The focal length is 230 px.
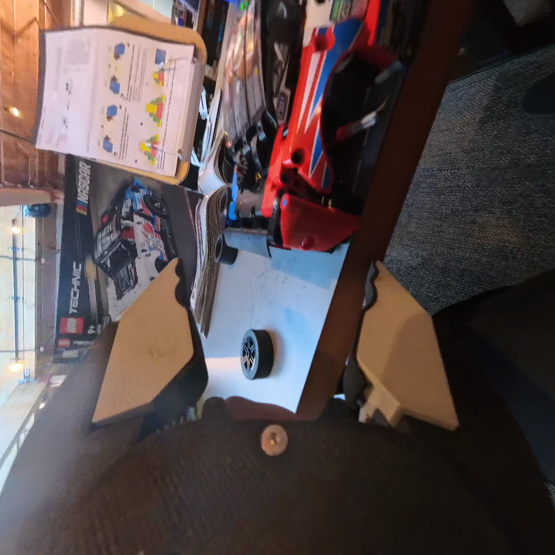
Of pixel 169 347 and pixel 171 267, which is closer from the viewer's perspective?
pixel 169 347

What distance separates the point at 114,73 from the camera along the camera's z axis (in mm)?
541

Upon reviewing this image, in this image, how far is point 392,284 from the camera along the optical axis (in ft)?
0.342

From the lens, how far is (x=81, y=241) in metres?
0.478

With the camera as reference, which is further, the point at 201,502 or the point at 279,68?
the point at 279,68

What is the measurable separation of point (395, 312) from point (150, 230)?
1.842 feet

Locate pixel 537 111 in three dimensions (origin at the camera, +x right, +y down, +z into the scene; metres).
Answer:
(0.626, -0.399, 0.560)

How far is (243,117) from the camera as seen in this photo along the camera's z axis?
0.450 ft

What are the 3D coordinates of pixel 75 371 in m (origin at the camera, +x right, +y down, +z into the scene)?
(-0.059, 0.027, 0.067)

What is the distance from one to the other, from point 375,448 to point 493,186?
86.2 cm

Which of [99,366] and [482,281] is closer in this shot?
[99,366]

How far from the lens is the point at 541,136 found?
1.842 ft

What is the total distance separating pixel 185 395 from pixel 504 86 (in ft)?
3.357

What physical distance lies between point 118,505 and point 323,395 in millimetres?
142

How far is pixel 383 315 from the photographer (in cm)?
8.8

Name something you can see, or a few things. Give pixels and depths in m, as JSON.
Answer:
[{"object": "wheel", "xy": [257, 353], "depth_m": 0.192}, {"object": "table", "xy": [271, 299], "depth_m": 0.213}, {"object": "car", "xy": [299, 181], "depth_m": 0.116}]

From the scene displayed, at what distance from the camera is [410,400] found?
0.061 meters

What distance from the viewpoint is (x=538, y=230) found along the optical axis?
550 mm
